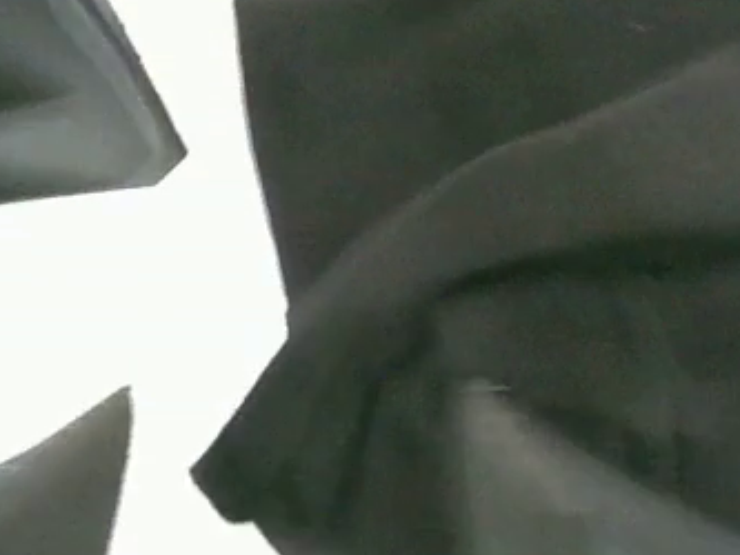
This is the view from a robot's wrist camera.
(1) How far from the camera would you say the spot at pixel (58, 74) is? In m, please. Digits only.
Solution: 0.092
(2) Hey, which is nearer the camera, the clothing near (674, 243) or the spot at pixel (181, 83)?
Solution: clothing near (674, 243)
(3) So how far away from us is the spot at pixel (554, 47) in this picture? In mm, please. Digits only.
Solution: 214
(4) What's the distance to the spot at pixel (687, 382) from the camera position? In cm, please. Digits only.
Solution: 21.3
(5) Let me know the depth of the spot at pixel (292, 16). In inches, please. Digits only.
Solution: 9.0
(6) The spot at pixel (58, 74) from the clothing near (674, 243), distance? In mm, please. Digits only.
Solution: 156
